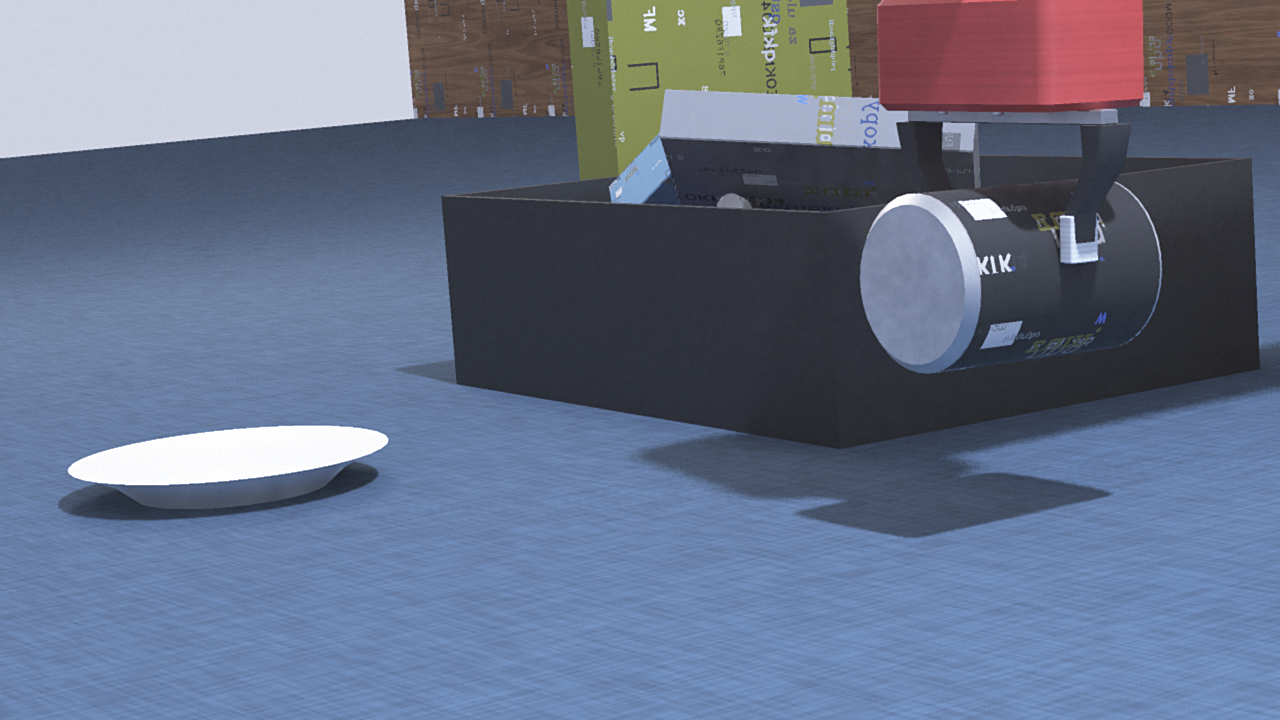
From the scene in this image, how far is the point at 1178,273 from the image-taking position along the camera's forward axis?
142.2cm

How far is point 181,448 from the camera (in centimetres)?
136.8

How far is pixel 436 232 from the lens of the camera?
2.85 meters

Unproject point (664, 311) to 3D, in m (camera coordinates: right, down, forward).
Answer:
(0.014, -0.027, 1.423)

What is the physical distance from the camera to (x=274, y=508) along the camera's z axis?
1.25 meters

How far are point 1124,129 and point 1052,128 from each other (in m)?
3.00

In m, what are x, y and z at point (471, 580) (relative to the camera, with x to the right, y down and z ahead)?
(-0.069, 0.091, 1.059)

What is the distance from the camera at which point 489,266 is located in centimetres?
158.1

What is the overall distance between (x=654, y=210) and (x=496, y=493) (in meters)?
0.24

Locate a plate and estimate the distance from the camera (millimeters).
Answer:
(229,463), 1360 millimeters

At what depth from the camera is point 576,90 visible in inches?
71.02

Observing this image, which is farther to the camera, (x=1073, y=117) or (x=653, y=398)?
(x=653, y=398)

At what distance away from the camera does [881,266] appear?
106.9cm

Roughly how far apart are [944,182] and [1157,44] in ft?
11.15

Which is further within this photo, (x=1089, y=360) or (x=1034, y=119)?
(x=1089, y=360)

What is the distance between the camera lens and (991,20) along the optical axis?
3.404 ft

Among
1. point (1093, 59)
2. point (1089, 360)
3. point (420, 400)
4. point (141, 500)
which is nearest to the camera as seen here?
point (1093, 59)

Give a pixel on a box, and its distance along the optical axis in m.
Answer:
(798, 150), 1.465 m

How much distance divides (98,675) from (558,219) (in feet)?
2.01
